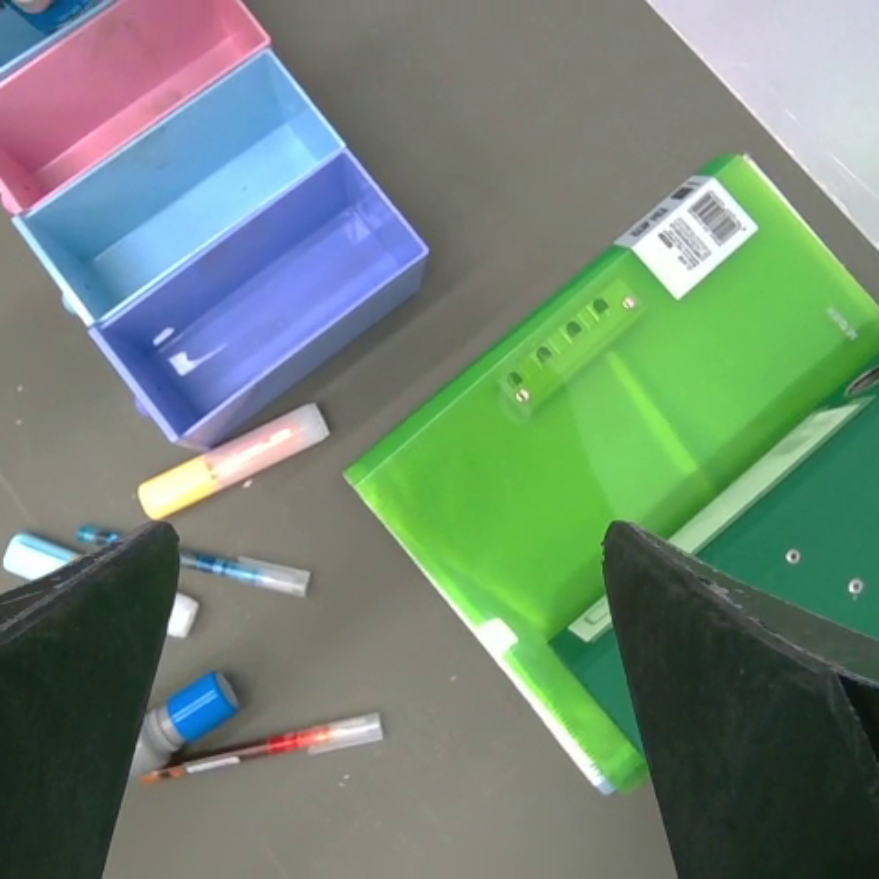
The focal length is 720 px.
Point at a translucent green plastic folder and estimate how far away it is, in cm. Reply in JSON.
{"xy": [702, 337], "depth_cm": 43.7}
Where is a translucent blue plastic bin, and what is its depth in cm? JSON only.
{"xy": [315, 270], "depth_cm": 44.7}
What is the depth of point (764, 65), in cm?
42.9
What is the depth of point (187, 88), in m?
0.462
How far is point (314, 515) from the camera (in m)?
0.432
